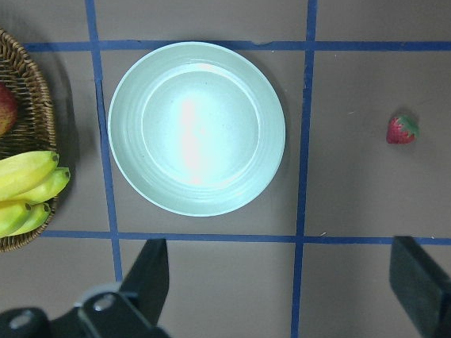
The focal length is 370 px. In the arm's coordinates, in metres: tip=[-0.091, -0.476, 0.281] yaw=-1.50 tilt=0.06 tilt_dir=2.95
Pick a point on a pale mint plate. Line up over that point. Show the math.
Pale mint plate: pixel (196, 120)
Going straight down, the gripper lands at: (271, 127)
Offset right in the picture ≈ -0.085 m
Offset up in the picture ≈ 0.007 m
Picture right, in the arm's axes = (cos(yaw), sin(yaw)) = (cos(-1.50), sin(-1.50)) = (0.071, -0.997)
Picture up, in the arm's axes = (-sin(yaw), cos(yaw)) = (0.997, 0.071)
Move = offset right × picture right + offset up × picture up = -0.085 × (0.071, -0.997) + 0.007 × (0.997, 0.071) = (0.001, 0.085) m
Goal = tip + move = (-0.091, -0.476) + (0.001, 0.085) = (-0.090, -0.391) m
Distance to move = √(0.001² + 0.085²) = 0.085 m
Lined up before moving (within 0.02 m)? 0.085 ≥ 0.02, so no
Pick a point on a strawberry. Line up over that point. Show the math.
Strawberry: pixel (403, 128)
Going straight down, the gripper lands at: (271, 127)
Offset right in the picture ≈ 0.140 m
Offset up in the picture ≈ -0.001 m
Picture right, in the arm's axes = (cos(yaw), sin(yaw)) = (cos(-1.50), sin(-1.50)) = (0.071, -0.997)
Picture up, in the arm's axes = (-sin(yaw), cos(yaw)) = (0.997, 0.071)
Move = offset right × picture right + offset up × picture up = 0.140 × (0.071, -0.997) + (-0.001) × (0.997, 0.071) = (0.009, -0.140) m
Goal = tip + move = (-0.091, -0.476) + (0.009, -0.140) = (-0.082, -0.616) m
Distance to move = √(0.009² + (-0.140)²) = 0.140 m
Lined up before moving (within 0.02 m)? 0.140 ≥ 0.02, so no
